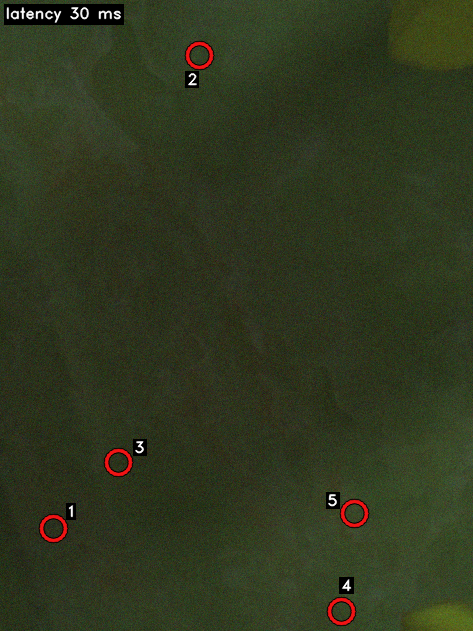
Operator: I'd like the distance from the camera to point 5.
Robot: Approx. 0.250 meters.
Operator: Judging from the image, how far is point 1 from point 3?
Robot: Approx. 0.063 meters.
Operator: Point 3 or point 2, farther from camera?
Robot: Point 3.
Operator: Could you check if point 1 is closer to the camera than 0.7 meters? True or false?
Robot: True.
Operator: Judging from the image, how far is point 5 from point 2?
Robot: Approx. 0.198 meters.
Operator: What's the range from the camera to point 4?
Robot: Approx. 0.264 meters.
